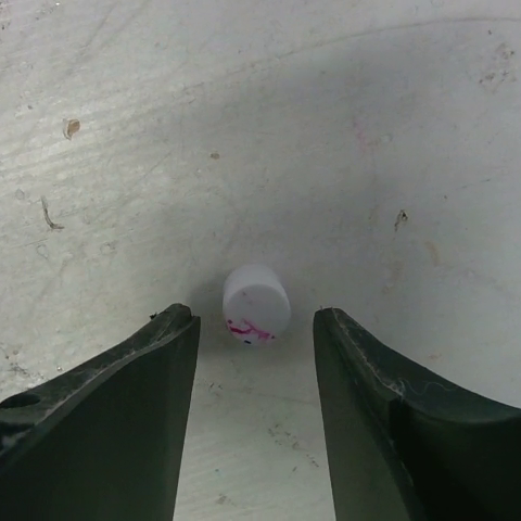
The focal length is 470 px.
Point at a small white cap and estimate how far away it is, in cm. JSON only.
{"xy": [255, 305], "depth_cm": 13.5}
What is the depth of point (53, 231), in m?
0.147
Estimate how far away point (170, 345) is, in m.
0.113
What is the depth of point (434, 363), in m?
0.173
